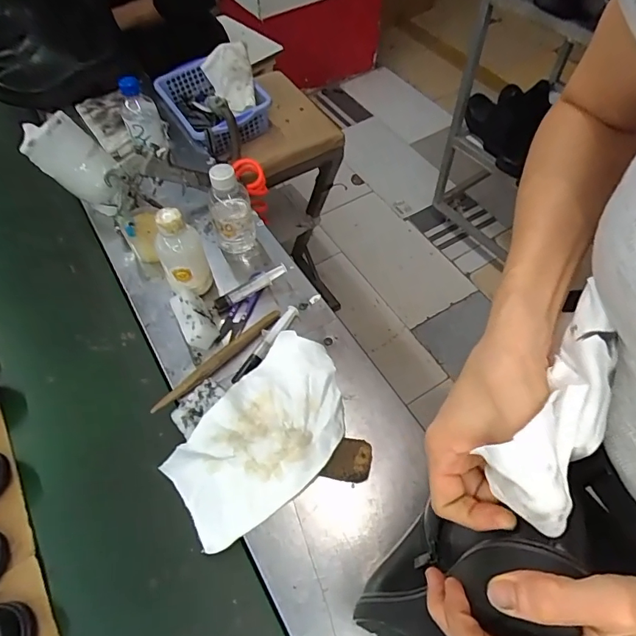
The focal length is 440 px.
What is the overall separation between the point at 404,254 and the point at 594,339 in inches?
59.77

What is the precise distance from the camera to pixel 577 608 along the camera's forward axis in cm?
19.9

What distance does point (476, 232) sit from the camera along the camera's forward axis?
1.753 meters

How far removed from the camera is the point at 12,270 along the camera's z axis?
81.2 centimetres

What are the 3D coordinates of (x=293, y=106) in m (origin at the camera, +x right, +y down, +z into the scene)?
(-0.053, -0.457, 0.958)

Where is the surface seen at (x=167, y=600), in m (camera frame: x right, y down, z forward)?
(-0.153, 0.287, 0.452)

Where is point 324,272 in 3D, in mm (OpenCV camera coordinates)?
(24, -168, 1643)

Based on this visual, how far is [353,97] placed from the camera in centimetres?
230.2

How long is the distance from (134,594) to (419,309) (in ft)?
4.137

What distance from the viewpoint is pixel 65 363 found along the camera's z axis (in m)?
0.618

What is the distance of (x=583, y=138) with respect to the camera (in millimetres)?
300

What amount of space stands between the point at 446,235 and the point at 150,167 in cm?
132.0

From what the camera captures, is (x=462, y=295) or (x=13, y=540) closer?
(x=13, y=540)

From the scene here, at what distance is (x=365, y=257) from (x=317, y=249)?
0.193 m

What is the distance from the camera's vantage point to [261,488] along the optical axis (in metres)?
0.484

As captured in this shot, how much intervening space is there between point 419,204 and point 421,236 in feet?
1.062

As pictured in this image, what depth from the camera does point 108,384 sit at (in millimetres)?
601

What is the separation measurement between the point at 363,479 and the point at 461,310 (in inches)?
45.85

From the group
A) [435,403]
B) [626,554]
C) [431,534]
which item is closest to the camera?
[626,554]

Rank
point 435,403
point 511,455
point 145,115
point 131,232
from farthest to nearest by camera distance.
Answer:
point 435,403 → point 145,115 → point 131,232 → point 511,455

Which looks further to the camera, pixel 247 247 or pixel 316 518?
pixel 247 247

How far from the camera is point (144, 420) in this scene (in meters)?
0.564
